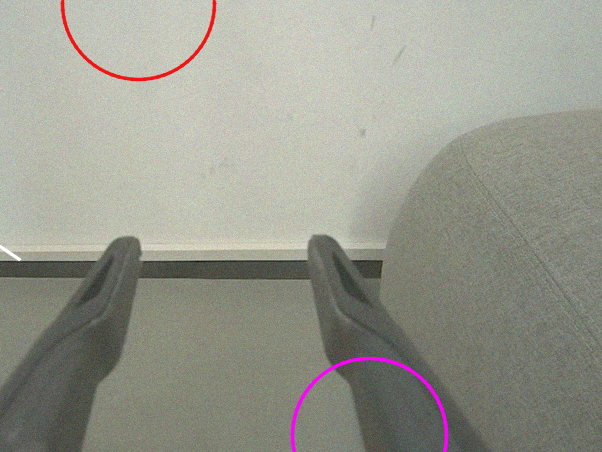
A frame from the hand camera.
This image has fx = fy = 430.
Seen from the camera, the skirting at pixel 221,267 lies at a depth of 0.651 m.
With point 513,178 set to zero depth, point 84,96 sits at 0.166 m.
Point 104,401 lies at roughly 0.501 m from the camera.
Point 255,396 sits 0.518 m from the camera.
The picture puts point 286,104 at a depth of 0.503 m.
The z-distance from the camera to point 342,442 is 0.477 m.
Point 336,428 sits 0.491 m from the camera.
